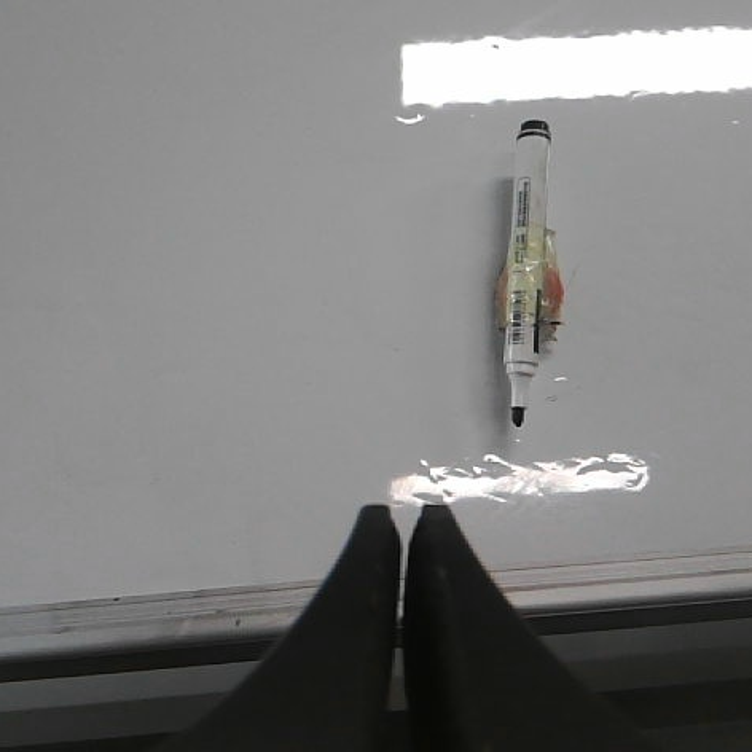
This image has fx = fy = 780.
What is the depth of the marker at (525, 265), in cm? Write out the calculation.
True size: about 13.4 cm
Edge pixels: (514, 422), (536, 120)
Size in the image = sqrt((536 - 514)^2 + (422 - 120)^2) = 303 px
Depth = focal length * true size / size in the image = 780 * 13.4 / 303 = 34.5 cm
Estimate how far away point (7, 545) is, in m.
0.313
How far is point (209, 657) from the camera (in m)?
0.309
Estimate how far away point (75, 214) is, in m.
0.350
